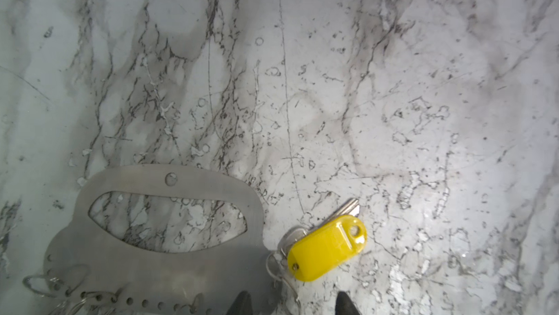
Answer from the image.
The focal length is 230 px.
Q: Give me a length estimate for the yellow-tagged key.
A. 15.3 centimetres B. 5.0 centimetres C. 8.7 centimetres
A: B. 5.0 centimetres
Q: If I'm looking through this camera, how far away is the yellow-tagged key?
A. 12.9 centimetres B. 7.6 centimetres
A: A. 12.9 centimetres
